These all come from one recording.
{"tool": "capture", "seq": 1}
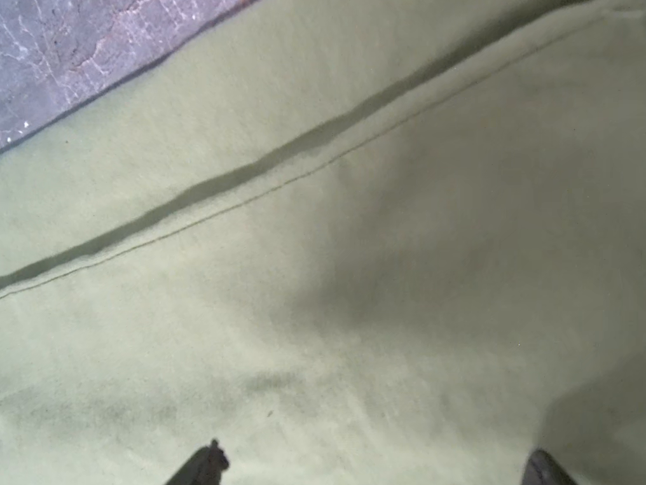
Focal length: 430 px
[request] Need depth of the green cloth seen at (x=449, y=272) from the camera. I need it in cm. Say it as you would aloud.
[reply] Eleven centimetres
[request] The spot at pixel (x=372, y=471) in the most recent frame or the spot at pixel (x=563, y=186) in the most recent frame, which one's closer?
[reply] The spot at pixel (x=563, y=186) in the most recent frame
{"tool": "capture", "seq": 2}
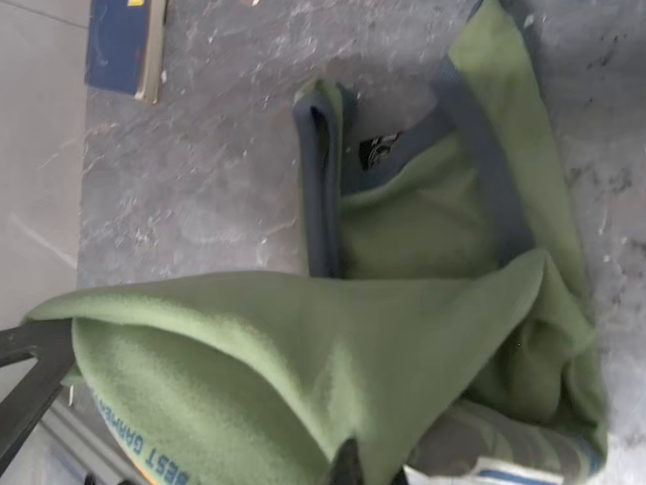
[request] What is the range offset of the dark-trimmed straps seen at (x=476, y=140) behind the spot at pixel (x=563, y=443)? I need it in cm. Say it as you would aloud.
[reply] Four centimetres
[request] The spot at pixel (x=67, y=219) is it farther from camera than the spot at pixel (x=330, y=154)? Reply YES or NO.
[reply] YES
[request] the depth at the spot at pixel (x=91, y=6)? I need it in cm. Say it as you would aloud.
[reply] Forty-eight centimetres
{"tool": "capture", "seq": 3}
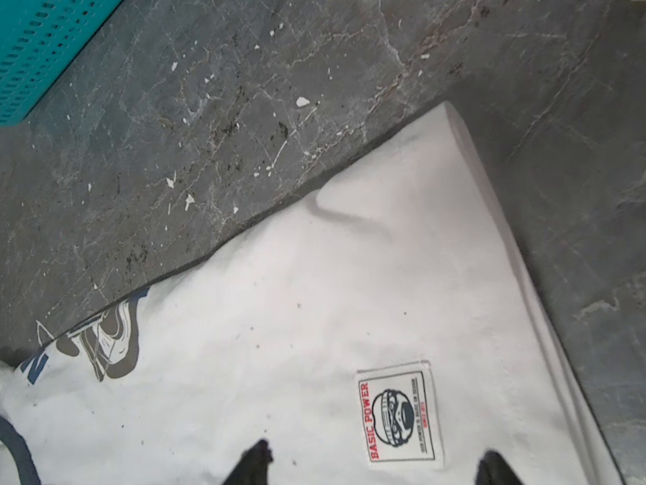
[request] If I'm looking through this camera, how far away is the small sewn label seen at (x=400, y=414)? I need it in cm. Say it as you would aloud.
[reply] Twenty centimetres
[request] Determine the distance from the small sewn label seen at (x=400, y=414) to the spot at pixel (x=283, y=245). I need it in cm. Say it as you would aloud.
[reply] Ten centimetres
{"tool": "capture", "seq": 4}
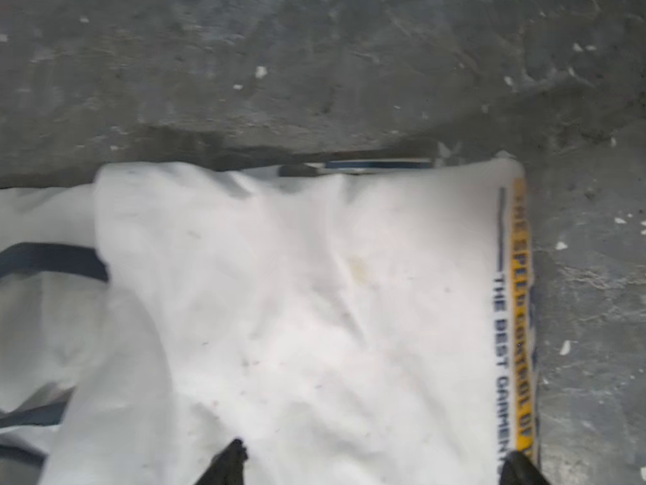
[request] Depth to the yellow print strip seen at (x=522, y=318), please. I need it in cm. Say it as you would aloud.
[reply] Eighteen centimetres
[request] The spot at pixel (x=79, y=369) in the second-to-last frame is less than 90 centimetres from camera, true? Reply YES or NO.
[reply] YES
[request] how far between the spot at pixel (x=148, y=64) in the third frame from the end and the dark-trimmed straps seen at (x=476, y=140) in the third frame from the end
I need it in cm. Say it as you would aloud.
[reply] Thirty-two centimetres
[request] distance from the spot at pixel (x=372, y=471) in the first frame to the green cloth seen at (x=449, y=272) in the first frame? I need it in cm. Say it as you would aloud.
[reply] Six centimetres
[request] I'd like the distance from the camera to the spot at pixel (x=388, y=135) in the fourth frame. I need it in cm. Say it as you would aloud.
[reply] Twenty-two centimetres
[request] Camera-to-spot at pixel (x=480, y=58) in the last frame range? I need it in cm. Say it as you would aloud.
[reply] Twenty centimetres
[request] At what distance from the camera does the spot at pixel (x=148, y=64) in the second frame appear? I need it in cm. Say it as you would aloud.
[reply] Forty-one centimetres
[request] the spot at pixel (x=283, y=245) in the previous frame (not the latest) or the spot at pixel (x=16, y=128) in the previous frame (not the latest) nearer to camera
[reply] The spot at pixel (x=283, y=245) in the previous frame (not the latest)
